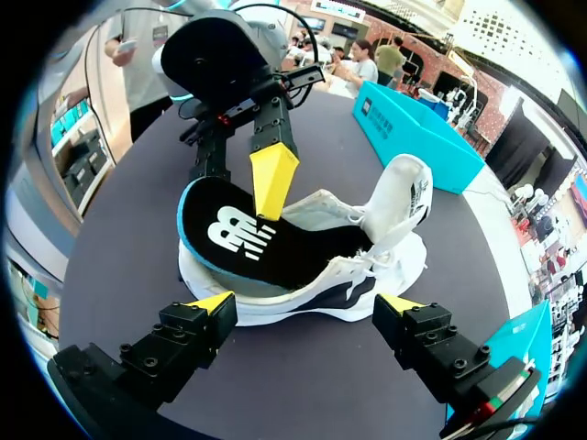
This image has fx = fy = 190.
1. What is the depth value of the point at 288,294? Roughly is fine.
Close to 13 centimeters.
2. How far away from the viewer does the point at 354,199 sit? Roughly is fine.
Around 33 centimeters.
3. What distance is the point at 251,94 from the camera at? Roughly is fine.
Depth: 11 centimeters.
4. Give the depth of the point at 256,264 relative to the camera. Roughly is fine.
The point at 256,264 sits about 11 centimeters away.
